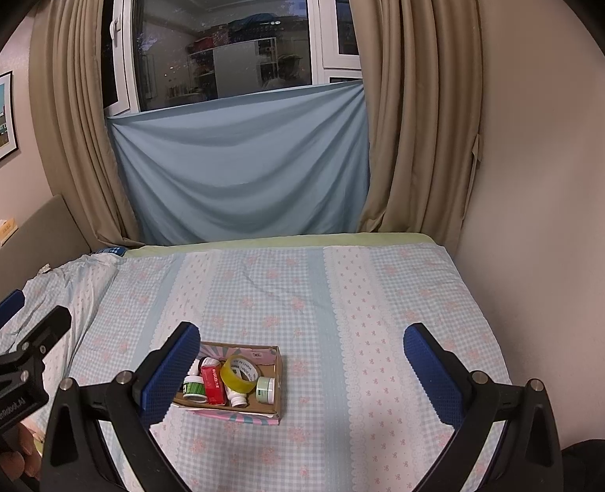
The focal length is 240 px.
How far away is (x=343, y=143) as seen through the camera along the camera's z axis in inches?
42.19

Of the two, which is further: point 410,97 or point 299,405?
point 410,97

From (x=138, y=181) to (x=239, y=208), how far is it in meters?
0.623

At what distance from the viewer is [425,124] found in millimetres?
832

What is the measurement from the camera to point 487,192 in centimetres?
83.4

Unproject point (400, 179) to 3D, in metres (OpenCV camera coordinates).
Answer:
(0.418, -0.286, 0.942)

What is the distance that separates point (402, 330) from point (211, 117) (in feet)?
3.798

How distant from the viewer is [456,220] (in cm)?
102.7

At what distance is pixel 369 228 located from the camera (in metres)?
1.103

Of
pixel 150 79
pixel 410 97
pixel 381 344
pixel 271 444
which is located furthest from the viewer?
pixel 150 79

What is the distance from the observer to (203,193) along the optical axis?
1170mm

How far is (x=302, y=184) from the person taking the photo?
3.892 ft

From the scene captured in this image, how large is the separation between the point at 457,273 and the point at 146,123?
157.7cm

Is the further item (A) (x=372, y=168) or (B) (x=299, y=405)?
(A) (x=372, y=168)

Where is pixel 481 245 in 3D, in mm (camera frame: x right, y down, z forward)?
(831, -11, 896)

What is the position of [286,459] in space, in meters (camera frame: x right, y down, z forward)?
(-0.034, 0.484, 0.388)

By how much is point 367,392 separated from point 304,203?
0.948 m

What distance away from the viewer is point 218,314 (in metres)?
0.747

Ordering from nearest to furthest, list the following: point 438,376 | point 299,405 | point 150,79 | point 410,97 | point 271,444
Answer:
1. point 438,376
2. point 271,444
3. point 299,405
4. point 410,97
5. point 150,79

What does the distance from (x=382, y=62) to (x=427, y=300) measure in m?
0.928

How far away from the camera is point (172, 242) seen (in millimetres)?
1329

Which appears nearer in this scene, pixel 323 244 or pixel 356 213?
pixel 323 244

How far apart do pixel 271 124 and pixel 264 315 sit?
82.3cm
